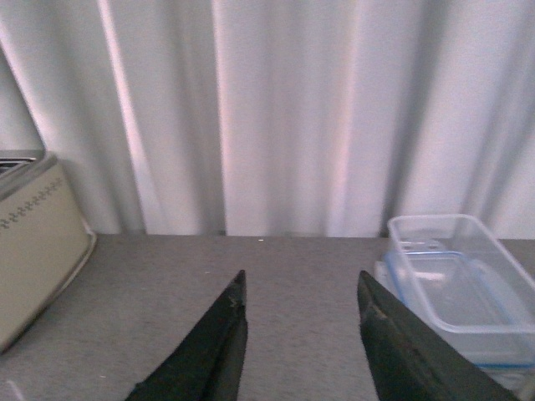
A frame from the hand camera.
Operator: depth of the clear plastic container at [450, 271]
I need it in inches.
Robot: 19.1
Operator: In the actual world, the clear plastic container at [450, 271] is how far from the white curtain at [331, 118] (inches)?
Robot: 11.2
